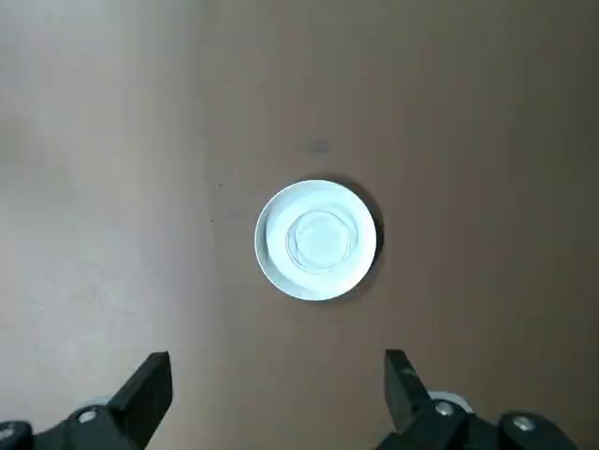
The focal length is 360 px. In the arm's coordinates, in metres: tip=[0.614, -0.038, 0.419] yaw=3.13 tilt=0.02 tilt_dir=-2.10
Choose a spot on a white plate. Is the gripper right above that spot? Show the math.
White plate: pixel (314, 239)
Where the gripper would land: (293, 236)
Gap right in the image ≈ 0.034 m
Gap up in the image ≈ -0.005 m
Image right, in the arm's axes = (cos(yaw), sin(yaw)) = (cos(3.13), sin(3.13)) = (-1.000, 0.012)
Image up, in the arm's axes = (-sin(yaw), cos(yaw)) = (-0.012, -1.000)
Move = gap right × image right + gap up × image up = 0.034 × (-1.000, 0.012) + (-0.005) × (-0.012, -1.000) = (-0.034, 0.005) m
Goal = tip + move = (0.614, -0.038) + (-0.034, 0.005) = (0.580, -0.033) m
Distance to move = √((-0.034)² + 0.005²) = 0.034 m
Lined up (within 0.02 m)? 0.034 ≥ 0.02, so no
